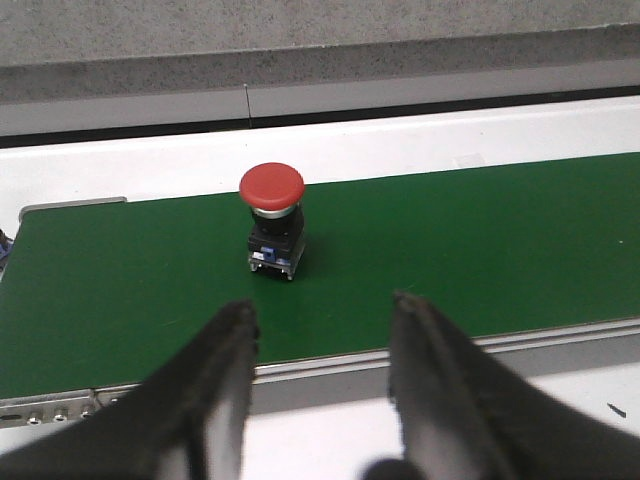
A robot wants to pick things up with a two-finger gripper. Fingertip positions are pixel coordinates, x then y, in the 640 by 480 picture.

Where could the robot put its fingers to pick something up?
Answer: [[225, 221], [322, 212]]

